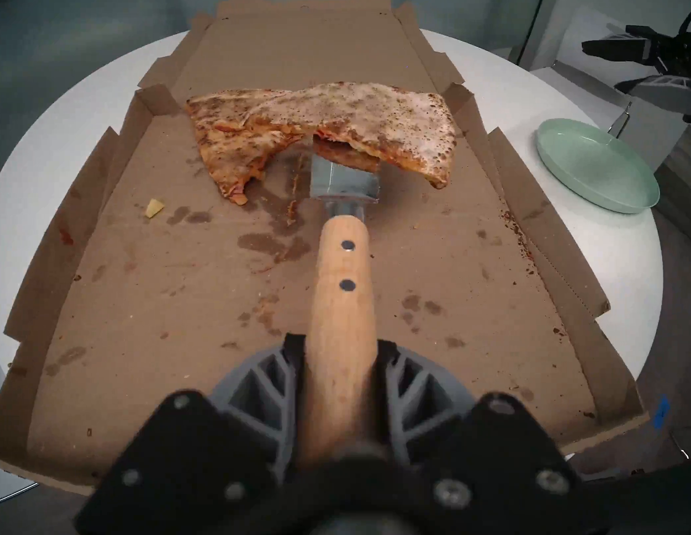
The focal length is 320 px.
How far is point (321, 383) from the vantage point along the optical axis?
0.097m

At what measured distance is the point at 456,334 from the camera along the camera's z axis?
0.800 feet

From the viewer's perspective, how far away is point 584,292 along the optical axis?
24.6cm

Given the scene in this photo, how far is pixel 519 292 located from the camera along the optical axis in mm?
270

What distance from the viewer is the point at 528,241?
300 mm

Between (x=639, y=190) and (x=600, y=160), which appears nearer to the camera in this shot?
(x=639, y=190)

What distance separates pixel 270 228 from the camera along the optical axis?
289 millimetres

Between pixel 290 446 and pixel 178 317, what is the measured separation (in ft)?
0.641

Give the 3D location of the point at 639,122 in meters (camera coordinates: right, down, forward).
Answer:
(1.507, -0.727, 1.336)

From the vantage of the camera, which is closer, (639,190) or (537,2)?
(639,190)

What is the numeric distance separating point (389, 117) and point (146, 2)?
0.727 meters

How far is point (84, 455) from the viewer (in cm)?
17.2

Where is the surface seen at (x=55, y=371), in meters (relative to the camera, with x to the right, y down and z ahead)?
(-0.211, 0.078, 0.199)

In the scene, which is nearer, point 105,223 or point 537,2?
point 105,223

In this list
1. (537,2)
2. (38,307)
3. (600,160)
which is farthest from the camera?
(537,2)

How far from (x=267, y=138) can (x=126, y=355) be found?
257mm

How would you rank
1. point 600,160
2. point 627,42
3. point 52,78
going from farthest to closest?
point 52,78 → point 600,160 → point 627,42

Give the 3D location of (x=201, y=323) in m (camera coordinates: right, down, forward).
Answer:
(-0.107, 0.042, 0.234)

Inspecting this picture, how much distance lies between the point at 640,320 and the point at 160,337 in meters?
0.415

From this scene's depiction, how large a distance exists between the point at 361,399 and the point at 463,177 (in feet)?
1.046

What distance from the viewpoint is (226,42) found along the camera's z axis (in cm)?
54.1

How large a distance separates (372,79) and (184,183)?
1.103 feet

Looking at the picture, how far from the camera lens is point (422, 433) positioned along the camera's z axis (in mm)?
73
